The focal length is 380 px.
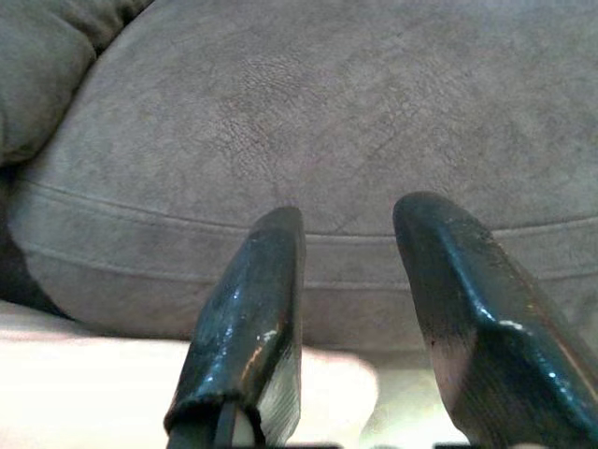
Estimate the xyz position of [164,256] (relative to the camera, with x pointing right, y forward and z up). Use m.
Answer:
(-0.082, 0.228, -0.023)

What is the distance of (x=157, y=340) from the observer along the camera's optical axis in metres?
0.27

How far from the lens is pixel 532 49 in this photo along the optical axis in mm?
227

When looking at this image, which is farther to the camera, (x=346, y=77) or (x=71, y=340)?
(x=71, y=340)

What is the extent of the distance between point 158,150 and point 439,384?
199mm

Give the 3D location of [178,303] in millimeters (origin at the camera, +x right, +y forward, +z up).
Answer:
(-80, 247, -56)

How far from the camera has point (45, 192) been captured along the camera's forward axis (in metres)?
0.22

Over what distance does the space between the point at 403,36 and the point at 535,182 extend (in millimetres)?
120

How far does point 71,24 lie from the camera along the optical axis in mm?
253

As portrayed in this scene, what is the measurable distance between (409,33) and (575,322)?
0.23 metres

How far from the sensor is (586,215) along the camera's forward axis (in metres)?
0.21

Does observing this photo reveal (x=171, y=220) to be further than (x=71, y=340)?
No

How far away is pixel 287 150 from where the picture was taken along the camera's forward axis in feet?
0.71

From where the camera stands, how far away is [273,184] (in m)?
0.21

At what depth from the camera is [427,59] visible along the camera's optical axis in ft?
0.75

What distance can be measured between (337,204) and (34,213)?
0.18m

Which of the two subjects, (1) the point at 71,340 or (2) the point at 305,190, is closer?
(2) the point at 305,190

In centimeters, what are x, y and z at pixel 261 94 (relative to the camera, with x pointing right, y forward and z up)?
(-2.4, 22.8, 7.6)

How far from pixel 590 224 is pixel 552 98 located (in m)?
0.07

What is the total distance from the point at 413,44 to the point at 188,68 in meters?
0.14

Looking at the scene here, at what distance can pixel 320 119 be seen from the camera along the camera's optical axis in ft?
0.72
